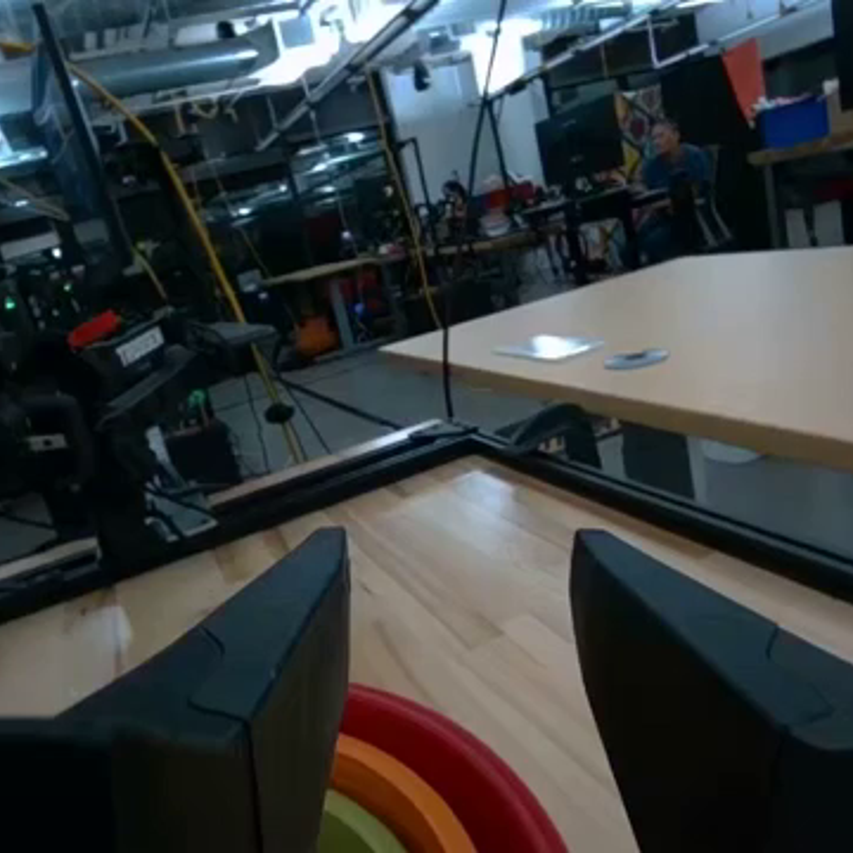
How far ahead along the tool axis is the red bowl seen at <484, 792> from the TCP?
About 6.9 centimetres
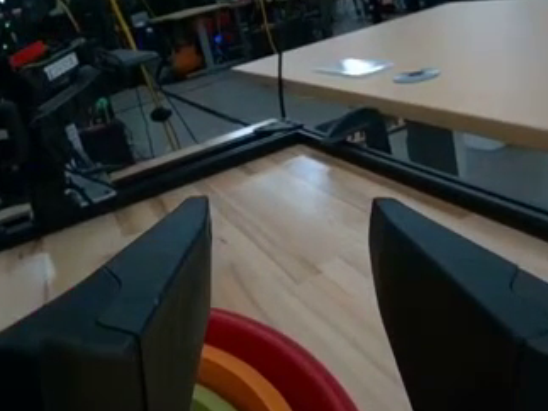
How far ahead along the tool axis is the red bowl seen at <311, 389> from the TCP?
About 6.6 centimetres
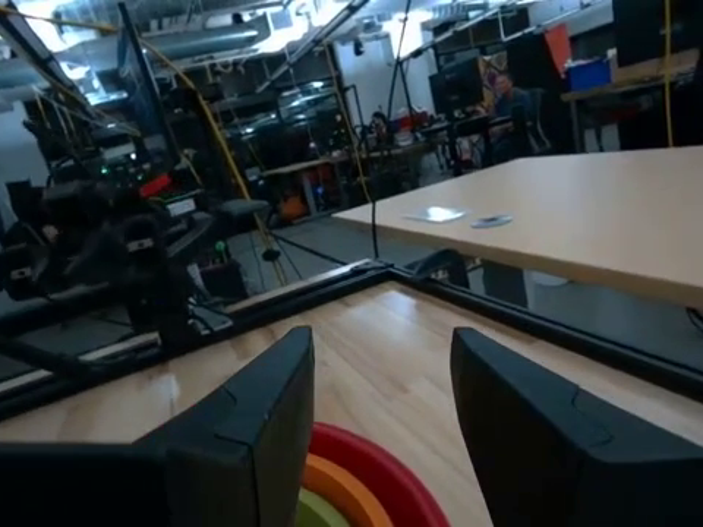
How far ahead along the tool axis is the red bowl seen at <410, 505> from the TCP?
About 5.8 centimetres
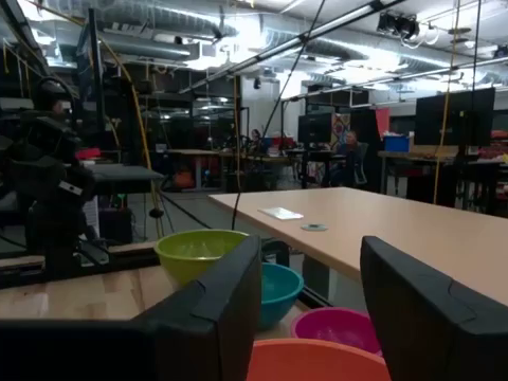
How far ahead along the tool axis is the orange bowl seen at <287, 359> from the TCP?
About 14.0 centimetres
